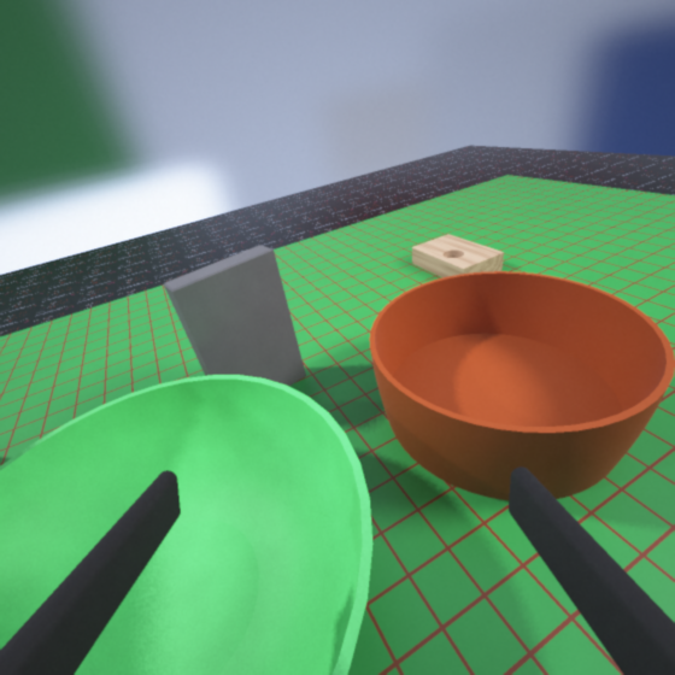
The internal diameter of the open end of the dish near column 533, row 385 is 5 inches.
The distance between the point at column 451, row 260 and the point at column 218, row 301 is 9 inches.
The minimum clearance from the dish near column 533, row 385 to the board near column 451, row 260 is 3 inches.
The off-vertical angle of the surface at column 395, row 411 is 6°.
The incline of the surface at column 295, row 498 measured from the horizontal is 41°.
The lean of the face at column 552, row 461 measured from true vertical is 4°.
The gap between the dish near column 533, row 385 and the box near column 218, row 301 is 2 inches.
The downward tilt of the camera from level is 34°.
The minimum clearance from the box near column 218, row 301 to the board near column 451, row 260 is 6 inches.
